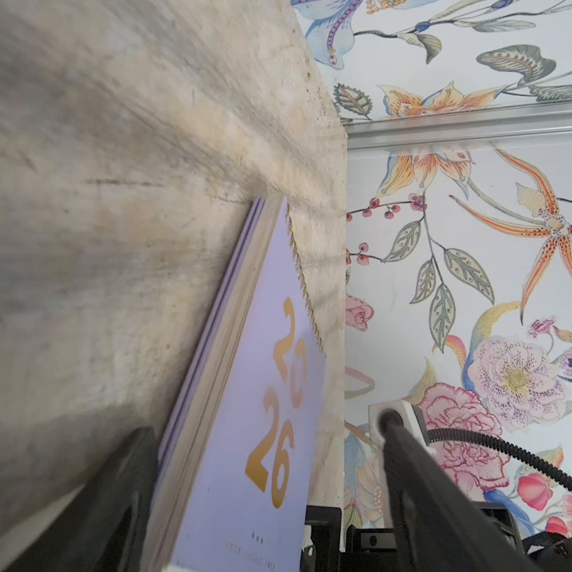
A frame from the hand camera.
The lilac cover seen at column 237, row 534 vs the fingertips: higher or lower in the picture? Lower.
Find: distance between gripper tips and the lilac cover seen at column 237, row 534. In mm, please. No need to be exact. Approximately 52 mm.
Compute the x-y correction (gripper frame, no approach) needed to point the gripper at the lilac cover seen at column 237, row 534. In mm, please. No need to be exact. 13 mm left, 50 mm down.
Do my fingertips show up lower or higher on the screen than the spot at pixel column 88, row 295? Lower.
